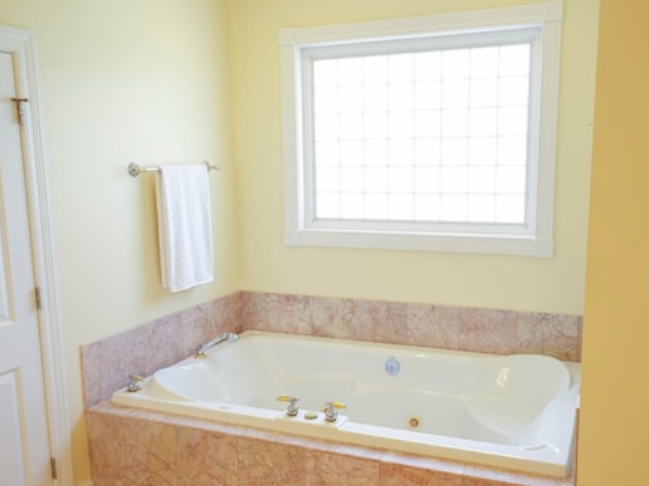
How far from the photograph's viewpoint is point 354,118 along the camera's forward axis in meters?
3.49

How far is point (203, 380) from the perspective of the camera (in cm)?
303

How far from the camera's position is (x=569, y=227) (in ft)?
9.53

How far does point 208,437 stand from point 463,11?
2339 mm

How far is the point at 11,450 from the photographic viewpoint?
233 centimetres

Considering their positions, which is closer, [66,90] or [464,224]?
[66,90]

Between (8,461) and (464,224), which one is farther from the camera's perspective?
(464,224)

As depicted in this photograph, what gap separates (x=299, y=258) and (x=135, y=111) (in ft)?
4.06

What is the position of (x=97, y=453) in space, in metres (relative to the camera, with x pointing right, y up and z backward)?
(-1.00, -0.93, -2.65)

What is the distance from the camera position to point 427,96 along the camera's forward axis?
330cm

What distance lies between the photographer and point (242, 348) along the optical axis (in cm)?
338

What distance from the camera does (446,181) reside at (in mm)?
3301

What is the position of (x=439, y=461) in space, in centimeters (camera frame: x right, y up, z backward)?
(41, -77, -208)

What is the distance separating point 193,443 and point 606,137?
6.21 feet

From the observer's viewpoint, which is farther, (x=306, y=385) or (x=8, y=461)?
(x=306, y=385)

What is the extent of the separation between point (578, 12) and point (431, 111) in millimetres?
863

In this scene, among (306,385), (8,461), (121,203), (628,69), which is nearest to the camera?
(628,69)

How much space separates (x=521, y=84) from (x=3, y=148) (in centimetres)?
239

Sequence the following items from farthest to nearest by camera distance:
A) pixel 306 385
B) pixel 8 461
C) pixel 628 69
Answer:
pixel 306 385, pixel 8 461, pixel 628 69

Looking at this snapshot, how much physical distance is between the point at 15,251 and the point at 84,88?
76cm

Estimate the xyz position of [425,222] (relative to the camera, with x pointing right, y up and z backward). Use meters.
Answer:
(0.57, 0.11, -3.34)

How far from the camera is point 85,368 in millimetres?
2626

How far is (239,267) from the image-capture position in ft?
12.2
